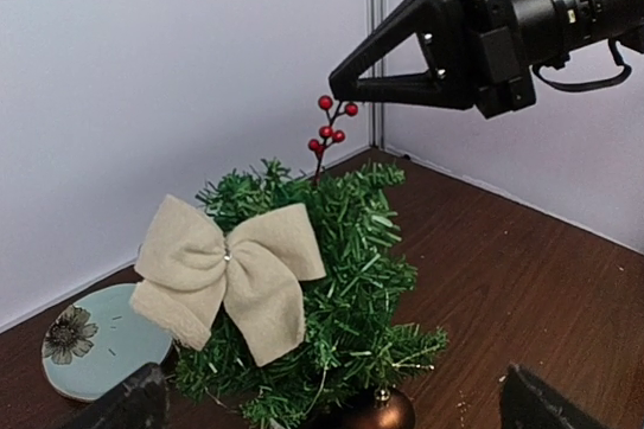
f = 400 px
Scanning the photo bottom row first and moving up, which gets encountered later, the beige felt bow or the glossy copper-brown ball?

the beige felt bow

Suppose the glossy copper-brown ball gets towed away from the beige felt bow. Which side of the glossy copper-brown ball is at the back, left or right?

left

If a crop box centered on the beige felt bow were slid until it was centered on the glossy copper-brown ball, would it slide left or right?

right

